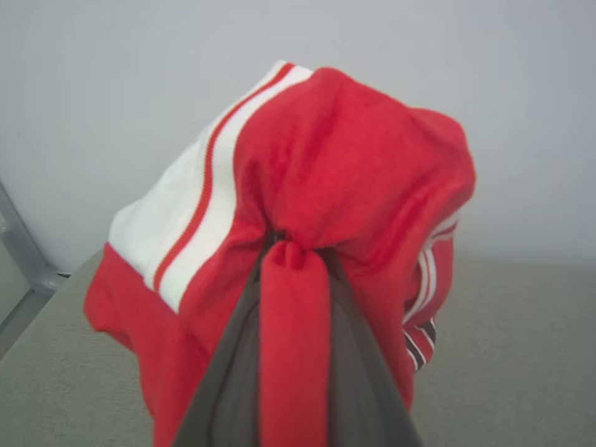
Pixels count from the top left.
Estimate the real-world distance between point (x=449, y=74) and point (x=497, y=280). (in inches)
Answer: Close to 12.0 inches.
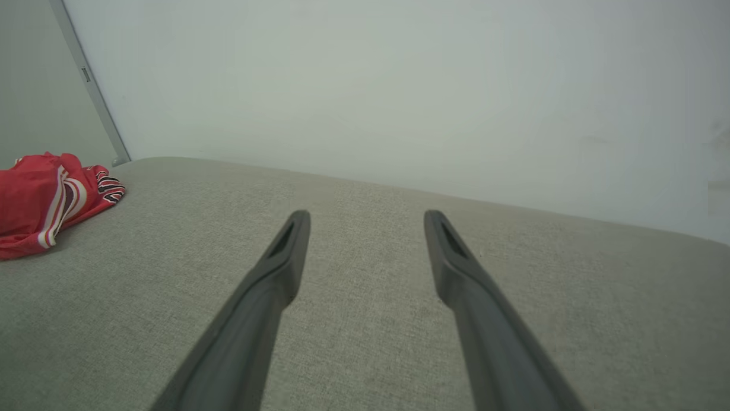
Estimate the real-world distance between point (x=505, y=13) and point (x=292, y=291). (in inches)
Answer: Close to 21.0 inches.
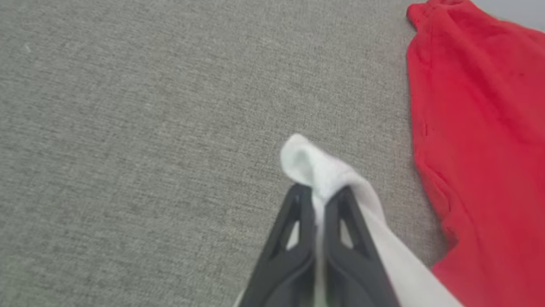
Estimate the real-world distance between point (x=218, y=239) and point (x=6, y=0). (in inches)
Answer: Close to 7.4 inches.
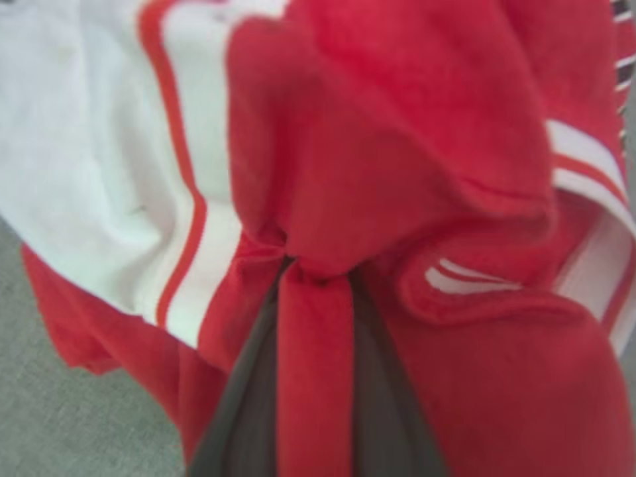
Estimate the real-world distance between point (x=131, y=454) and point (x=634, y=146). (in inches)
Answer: Close to 9.9 inches.
